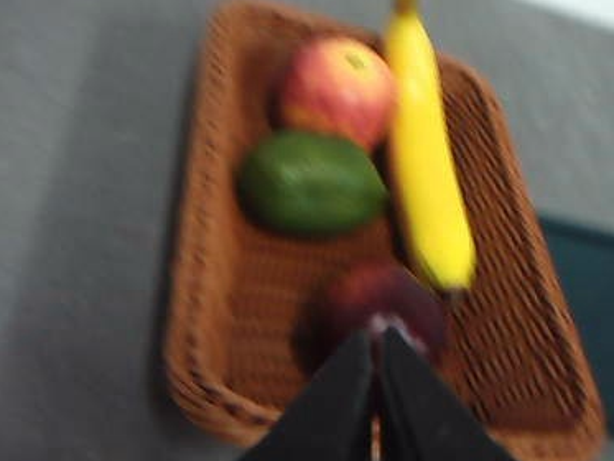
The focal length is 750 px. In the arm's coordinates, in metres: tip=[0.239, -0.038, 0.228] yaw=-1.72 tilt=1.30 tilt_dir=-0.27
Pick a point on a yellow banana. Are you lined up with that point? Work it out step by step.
Yellow banana: pixel (428, 153)
Where the gripper would land if it went straight down: below the image
Error right in the image ≈ 0.089 m
Error up in the image ≈ 0.279 m
Image right, in the arm's axes = (cos(yaw), sin(yaw)) = (cos(-1.72), sin(-1.72)) = (-0.149, -0.989)
Image up, in the arm's axes = (-sin(yaw), cos(yaw)) = (0.989, -0.149)
Move = error right × image right + error up × image up = 0.089 × (-0.149, -0.989) + 0.279 × (0.989, -0.149) = (0.263, -0.130) m
Goal = tip + move = (0.239, -0.038) + (0.263, -0.130) = (0.502, -0.168) m
Distance to move = √(0.263² + (-0.130)²) = 0.293 m
Lined up (within 0.02 m)? 0.293 ≥ 0.02, so no
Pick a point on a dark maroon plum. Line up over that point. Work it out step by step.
Dark maroon plum: pixel (386, 303)
Where the gripper would land if it went straight down: below the image
Error right in the image ≈ 0.059 m
Error up in the image ≈ 0.149 m
Image right, in the arm's axes = (cos(yaw), sin(yaw)) = (cos(-1.72), sin(-1.72)) = (-0.149, -0.989)
Image up, in the arm's axes = (-sin(yaw), cos(yaw)) = (0.989, -0.149)
Move = error right × image right + error up × image up = 0.059 × (-0.149, -0.989) + 0.149 × (0.989, -0.149) = (0.139, -0.081) m
Goal = tip + move = (0.239, -0.038) + (0.139, -0.081) = (0.378, -0.119) m
Distance to move = √(0.139² + (-0.081)²) = 0.161 m
Lined up already (within 0.02 m)? 0.161 ≥ 0.02, so no
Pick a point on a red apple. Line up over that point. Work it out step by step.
Red apple: pixel (336, 89)
Where the gripper would land if it went straight down: below the image
Error right in the image ≈ 0.023 m
Error up in the image ≈ 0.282 m
Image right, in the arm's axes = (cos(yaw), sin(yaw)) = (cos(-1.72), sin(-1.72)) = (-0.149, -0.989)
Image up, in the arm's axes = (-sin(yaw), cos(yaw)) = (0.989, -0.149)
Move = error right × image right + error up × image up = 0.023 × (-0.149, -0.989) + 0.282 × (0.989, -0.149) = (0.275, -0.065) m
Goal = tip + move = (0.239, -0.038) + (0.275, -0.065) = (0.514, -0.103) m
Distance to move = √(0.275² + (-0.065)²) = 0.283 m
Lined up already (within 0.02 m)? 0.283 ≥ 0.02, so no
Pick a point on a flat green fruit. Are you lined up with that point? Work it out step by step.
Flat green fruit: pixel (311, 181)
Where the gripper would land if it went straight down: below the image
Error right in the image ≈ 0.020 m
Error up in the image ≈ 0.218 m
Image right, in the arm's axes = (cos(yaw), sin(yaw)) = (cos(-1.72), sin(-1.72)) = (-0.149, -0.989)
Image up, in the arm's axes = (-sin(yaw), cos(yaw)) = (0.989, -0.149)
Move = error right × image right + error up × image up = 0.020 × (-0.149, -0.989) + 0.218 × (0.989, -0.149) = (0.213, -0.052) m
Goal = tip + move = (0.239, -0.038) + (0.213, -0.052) = (0.452, -0.090) m
Distance to move = √(0.213² + (-0.052)²) = 0.219 m
Lined up (within 0.02 m)? 0.219 ≥ 0.02, so no
